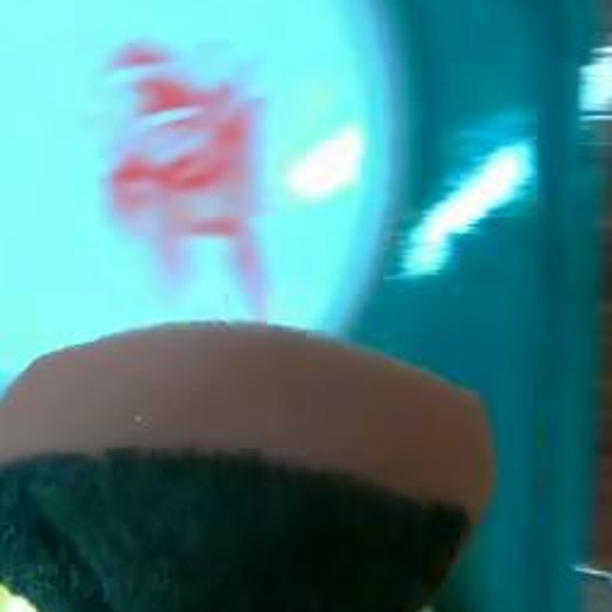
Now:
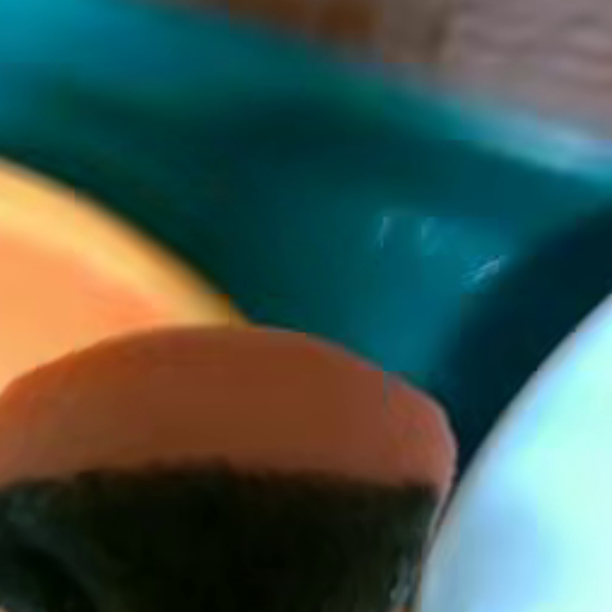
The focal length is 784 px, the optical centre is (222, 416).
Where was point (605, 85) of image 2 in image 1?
out of view
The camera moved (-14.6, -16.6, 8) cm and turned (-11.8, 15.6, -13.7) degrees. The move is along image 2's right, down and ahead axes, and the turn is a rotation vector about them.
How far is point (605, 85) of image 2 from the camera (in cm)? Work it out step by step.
In image 1: out of view, so can't triangulate
Estimated depth ≈ 11.1 cm
